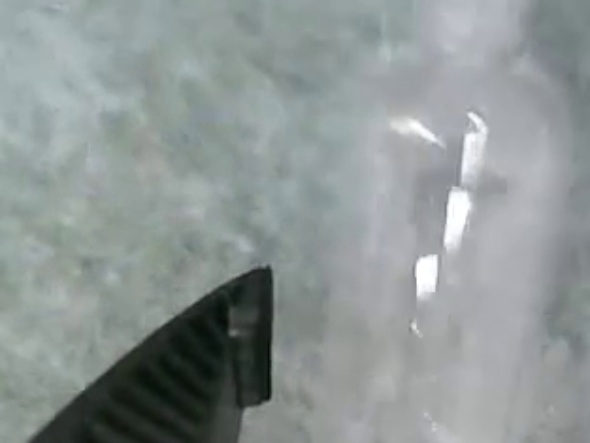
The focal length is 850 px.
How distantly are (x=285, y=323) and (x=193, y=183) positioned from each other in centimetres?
3.8

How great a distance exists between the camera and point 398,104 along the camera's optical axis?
0.573 ft

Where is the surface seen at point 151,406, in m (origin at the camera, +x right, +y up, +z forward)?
(-0.016, -0.021, 0.102)

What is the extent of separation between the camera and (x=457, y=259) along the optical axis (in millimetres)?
187

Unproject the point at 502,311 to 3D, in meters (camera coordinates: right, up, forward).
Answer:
(0.047, -0.021, 0.192)

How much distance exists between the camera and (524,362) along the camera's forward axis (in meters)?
0.196

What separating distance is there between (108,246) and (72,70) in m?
0.038

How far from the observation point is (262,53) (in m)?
0.171

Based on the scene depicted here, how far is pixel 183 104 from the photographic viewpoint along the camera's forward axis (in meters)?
0.175

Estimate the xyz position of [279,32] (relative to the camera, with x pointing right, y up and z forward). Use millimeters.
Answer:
(-3, 38, 170)

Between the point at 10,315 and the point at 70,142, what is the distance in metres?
0.042

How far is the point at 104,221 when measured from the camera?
0.606 feet

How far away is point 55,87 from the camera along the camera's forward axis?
6.88 inches

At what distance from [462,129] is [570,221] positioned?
0.033 metres

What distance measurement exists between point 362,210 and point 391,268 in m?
0.015

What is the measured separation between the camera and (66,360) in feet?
0.645

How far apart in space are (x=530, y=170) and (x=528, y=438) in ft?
0.221

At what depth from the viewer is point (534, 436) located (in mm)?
204
